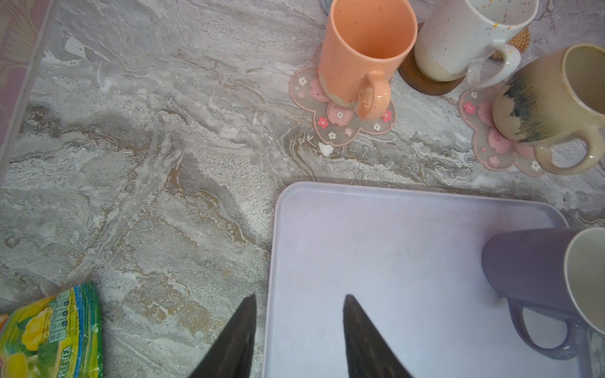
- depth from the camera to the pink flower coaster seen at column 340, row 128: 29.1cm
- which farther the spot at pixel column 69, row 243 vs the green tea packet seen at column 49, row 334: the spot at pixel column 69, row 243
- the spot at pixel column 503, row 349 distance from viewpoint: 25.1cm
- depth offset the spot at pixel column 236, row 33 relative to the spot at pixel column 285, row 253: 5.5cm
